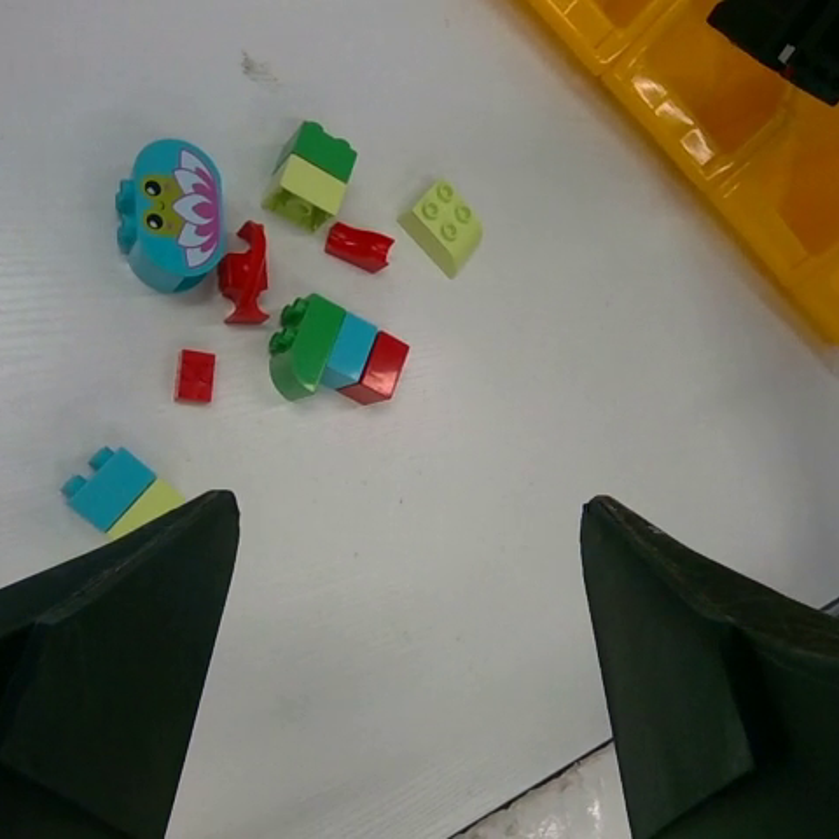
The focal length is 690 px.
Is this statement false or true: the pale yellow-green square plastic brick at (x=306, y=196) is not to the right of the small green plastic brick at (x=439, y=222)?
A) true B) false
A

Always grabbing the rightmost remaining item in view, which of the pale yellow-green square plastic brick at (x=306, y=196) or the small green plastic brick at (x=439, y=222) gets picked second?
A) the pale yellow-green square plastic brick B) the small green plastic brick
A

